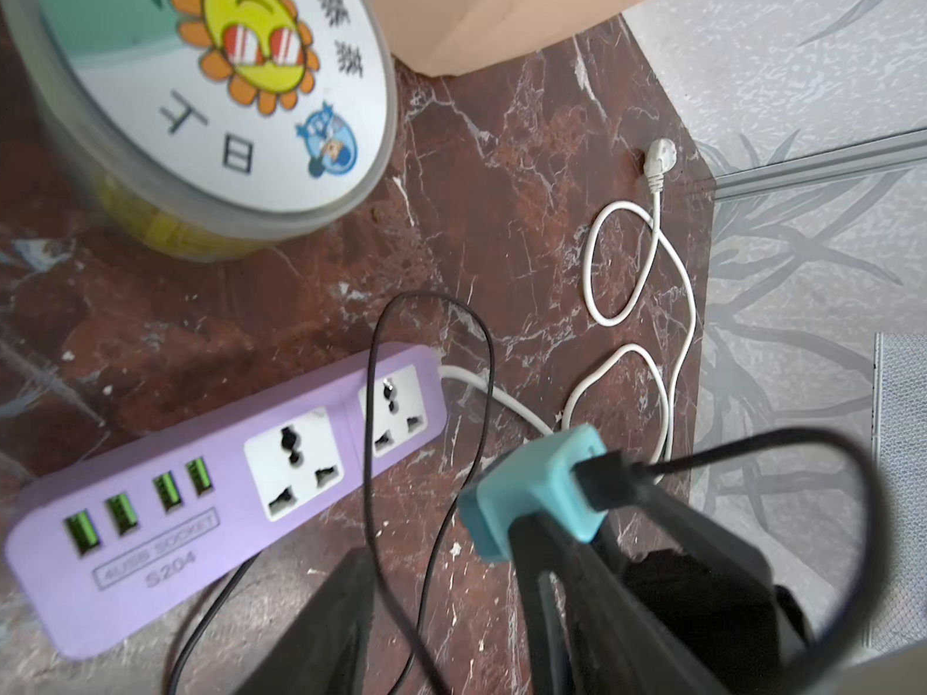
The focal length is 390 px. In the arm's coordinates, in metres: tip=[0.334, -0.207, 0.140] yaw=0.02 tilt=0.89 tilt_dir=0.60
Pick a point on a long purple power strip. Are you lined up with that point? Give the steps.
Long purple power strip: pixel (221, 481)
Going straight down, the gripper lands at: (297, 469)
Offset right in the image ≈ -0.027 m
Offset up in the image ≈ 0.003 m
Image right, in the arm's axes = (cos(yaw), sin(yaw)) = (cos(0.02), sin(0.02)) = (1.000, 0.020)
Image up, in the arm's axes = (-sin(yaw), cos(yaw)) = (-0.020, 1.000)
Move = offset right × image right + offset up × image up = -0.027 × (1.000, 0.020) + 0.003 × (-0.020, 1.000) = (-0.027, 0.002) m
Goal = tip + move = (0.334, -0.207) + (-0.027, 0.002) = (0.307, -0.205) m
Length of the move = √((-0.027)² + 0.002²) = 0.027 m
Lined up (within 0.02 m)? 0.027 ≥ 0.02, so no
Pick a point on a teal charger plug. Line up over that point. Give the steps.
Teal charger plug: pixel (529, 484)
Going straight down, the gripper lands at: (297, 469)
Offset right in the image ≈ 0.032 m
Offset up in the image ≈ 0.009 m (measured in the arm's xy plane; from this camera angle, the point appears below the landing spot)
Image right, in the arm's axes = (cos(yaw), sin(yaw)) = (cos(0.02), sin(0.02)) = (1.000, 0.020)
Image up, in the arm's axes = (-sin(yaw), cos(yaw)) = (-0.020, 1.000)
Move = offset right × image right + offset up × image up = 0.032 × (1.000, 0.020) + 0.009 × (-0.020, 1.000) = (0.032, 0.010) m
Goal = tip + move = (0.334, -0.207) + (0.032, 0.010) = (0.366, -0.197) m
Length of the move = √(0.032² + 0.010²) = 0.034 m
Lined up before moving (within 0.02 m)? 0.034 ≥ 0.02, so no
